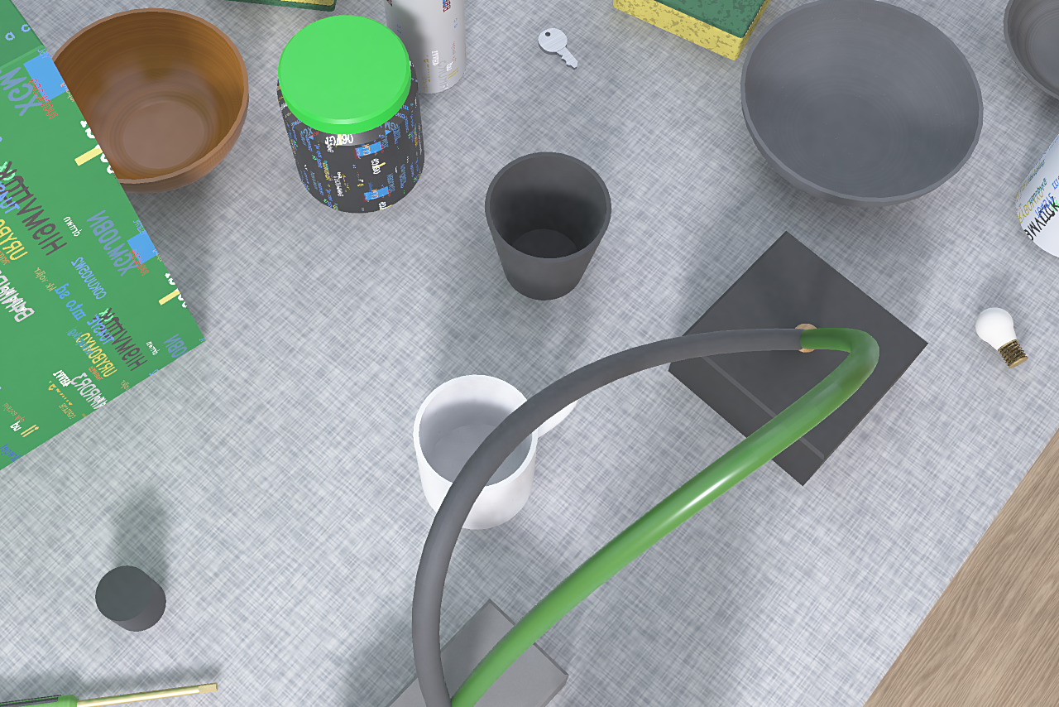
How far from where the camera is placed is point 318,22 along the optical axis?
0.754 meters

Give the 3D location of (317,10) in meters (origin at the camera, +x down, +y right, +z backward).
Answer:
(-0.251, -0.155, -0.891)

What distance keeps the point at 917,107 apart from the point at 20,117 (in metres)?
0.598

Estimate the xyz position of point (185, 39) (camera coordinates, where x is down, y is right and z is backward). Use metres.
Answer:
(-0.216, -0.236, -0.837)

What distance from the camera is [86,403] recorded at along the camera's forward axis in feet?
2.467

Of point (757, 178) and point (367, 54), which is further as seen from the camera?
point (757, 178)

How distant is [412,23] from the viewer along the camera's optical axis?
789 mm

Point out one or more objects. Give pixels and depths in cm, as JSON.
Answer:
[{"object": "key", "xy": [557, 45], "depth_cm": 88.0}, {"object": "cylinder", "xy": [130, 598], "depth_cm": 68.8}]

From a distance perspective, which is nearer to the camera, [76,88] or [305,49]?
[305,49]

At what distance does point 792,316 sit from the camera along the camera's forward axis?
2.435ft

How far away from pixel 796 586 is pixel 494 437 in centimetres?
28.3

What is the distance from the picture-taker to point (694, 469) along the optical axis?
0.761 meters

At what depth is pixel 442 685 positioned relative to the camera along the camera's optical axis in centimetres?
59.5

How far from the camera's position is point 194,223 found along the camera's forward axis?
2.689 ft

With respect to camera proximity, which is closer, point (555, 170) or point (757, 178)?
point (555, 170)

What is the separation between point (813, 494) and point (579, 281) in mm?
203

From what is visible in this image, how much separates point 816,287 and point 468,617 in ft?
0.955

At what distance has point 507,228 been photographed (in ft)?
2.610
